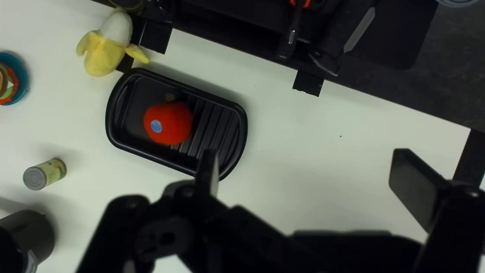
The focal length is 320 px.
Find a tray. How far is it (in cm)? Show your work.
Location: (217, 125)
Edge pixels: (108, 100), (244, 150)
Apparent span = √((244 − 108)² + (150 − 100)²) = 145 px
Actual span ≈ 25.8 cm
Depth = focal length × actual span / apparent span = 320 × 25.8 / 145 = 56.9 cm
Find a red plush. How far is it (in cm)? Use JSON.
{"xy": [172, 123], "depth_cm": 52.3}
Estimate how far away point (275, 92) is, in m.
0.580
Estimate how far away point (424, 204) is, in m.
0.130
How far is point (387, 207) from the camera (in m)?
0.595
